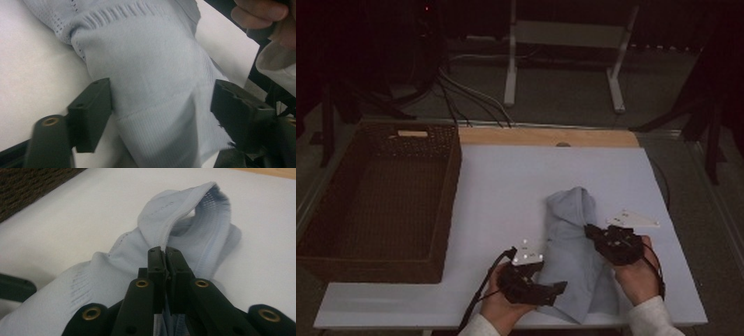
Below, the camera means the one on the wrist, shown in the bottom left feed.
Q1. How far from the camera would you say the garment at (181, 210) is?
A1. 15.2 centimeters

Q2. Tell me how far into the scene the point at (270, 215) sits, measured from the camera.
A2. 23.5 centimeters

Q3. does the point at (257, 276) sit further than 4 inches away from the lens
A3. yes

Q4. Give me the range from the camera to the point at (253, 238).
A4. 21.2 centimeters

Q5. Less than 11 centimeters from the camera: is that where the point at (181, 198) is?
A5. no

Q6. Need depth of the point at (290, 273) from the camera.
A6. 17.9 centimeters

